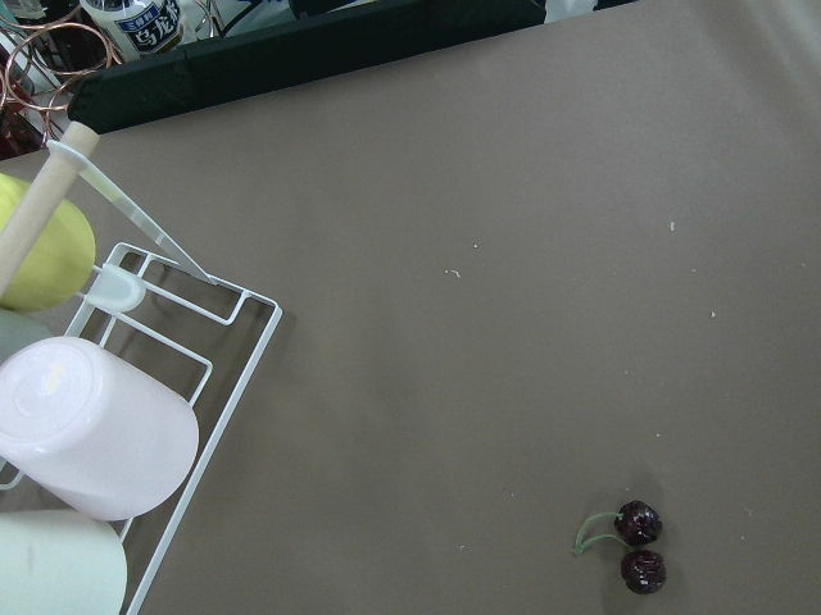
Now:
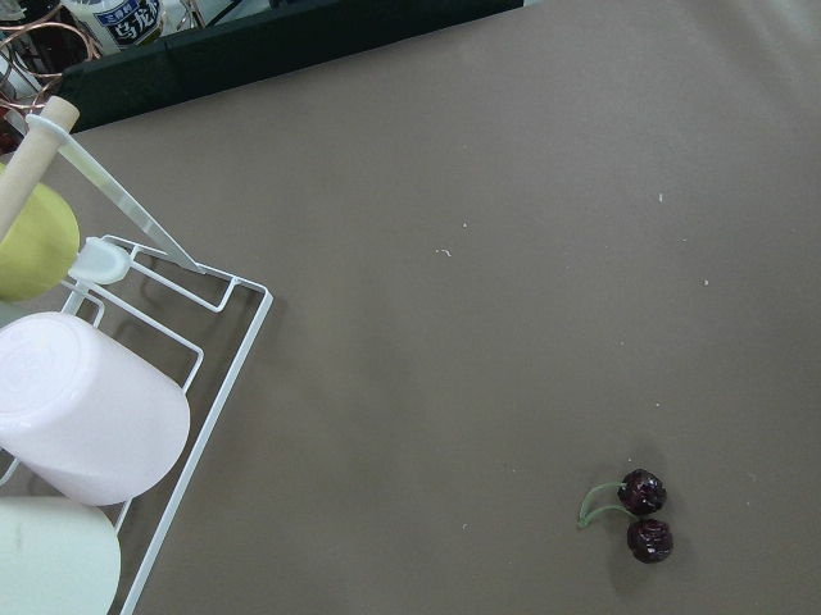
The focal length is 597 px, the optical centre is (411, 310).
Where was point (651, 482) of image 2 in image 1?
[647, 514]
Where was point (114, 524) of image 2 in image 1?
[120, 534]
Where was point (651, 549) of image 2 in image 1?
[643, 580]
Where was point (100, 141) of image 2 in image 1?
[117, 146]
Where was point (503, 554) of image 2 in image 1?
[498, 577]
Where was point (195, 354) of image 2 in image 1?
[204, 366]
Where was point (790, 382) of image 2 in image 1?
[792, 419]
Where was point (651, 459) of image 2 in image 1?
[648, 489]
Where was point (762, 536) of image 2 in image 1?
[755, 571]
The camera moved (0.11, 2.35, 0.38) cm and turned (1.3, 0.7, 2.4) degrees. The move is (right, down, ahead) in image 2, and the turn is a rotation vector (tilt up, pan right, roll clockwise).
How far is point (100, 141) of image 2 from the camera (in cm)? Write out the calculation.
Match in image 1: (117, 146)
Lens distortion: small
With the camera's turn undone = (117, 146) rotated by (-1.3, -0.7, -2.4) degrees = (103, 172)
Shift in y = 172 − 141 = 31 px
Pixels from centre = 172 − 310 = -138 px
Depth = (focal length × move down − pixels from centre × move ahead) / shift = (597 × 2.35 − (-138) × 0.38) / 31 = (1402.95 − (-52.44)) / 31 = 1455.39 / 31 = 46.9 cm
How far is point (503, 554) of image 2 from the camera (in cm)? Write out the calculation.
Match in image 1: (498, 577)
Lens distortion: small
With the camera's turn undone = (498, 577) rotated by (-1.3, -0.7, -2.4) degrees = (503, 589)
Shift in y = 589 − 554 = 35 px
Pixels from centre = 589 − 310 = 279 px
Depth = (focal length × move down − pixels from centre × move ahead) / shift = (597 × 2.35 − 279 × 0.38) / 35 = (1402.95 − 106.02) / 35 = 1296.93 / 35 = 37.1 cm
